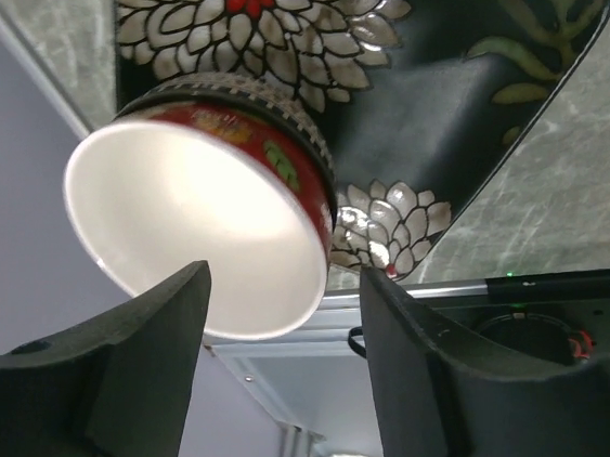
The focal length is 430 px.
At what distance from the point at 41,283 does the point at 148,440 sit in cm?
24.0

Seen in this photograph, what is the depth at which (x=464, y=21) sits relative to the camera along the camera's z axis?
176mm

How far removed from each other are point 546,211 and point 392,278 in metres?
0.100

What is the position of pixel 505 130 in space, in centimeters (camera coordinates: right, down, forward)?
(9.4, -4.6, 19.8)

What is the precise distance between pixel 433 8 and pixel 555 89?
6.1cm

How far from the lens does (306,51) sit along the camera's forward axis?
0.201 m

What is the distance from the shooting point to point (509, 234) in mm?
272

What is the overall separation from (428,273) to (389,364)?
0.222 metres

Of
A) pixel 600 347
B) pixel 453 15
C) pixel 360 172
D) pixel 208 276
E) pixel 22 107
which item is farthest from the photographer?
pixel 600 347

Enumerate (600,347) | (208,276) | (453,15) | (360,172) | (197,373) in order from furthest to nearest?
(197,373), (600,347), (360,172), (453,15), (208,276)

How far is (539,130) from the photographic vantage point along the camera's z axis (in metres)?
0.219

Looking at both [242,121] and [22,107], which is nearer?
[242,121]

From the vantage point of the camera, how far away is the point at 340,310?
0.360 m

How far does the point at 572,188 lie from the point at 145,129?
22.8 cm

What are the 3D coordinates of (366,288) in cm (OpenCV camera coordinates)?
(2.0, 1.9, 13.6)

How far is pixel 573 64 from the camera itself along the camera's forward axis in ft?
0.551

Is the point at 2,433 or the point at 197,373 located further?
the point at 197,373

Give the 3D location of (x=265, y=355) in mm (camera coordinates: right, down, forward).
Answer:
(-40, 131, 437)

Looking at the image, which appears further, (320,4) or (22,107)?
(22,107)

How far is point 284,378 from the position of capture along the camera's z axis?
46.7cm

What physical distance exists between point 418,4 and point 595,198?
15.6 cm

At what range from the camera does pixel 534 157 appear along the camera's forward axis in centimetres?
23.0

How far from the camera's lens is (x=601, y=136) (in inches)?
8.48
